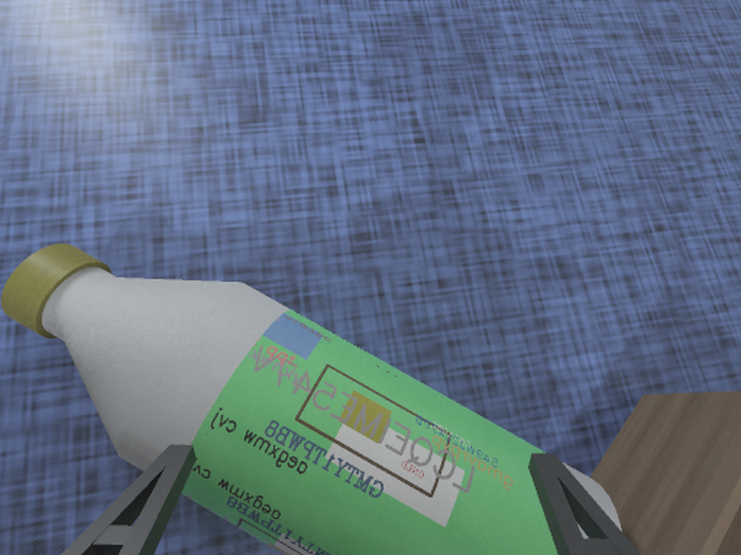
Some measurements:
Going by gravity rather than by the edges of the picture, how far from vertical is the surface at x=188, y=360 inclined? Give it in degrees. 85
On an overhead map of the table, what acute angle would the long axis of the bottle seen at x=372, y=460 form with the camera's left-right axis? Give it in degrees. 28
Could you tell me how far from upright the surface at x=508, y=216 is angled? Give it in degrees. 90
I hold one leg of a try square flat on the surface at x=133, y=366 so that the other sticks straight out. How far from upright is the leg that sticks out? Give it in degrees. 29
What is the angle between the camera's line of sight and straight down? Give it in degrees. 18
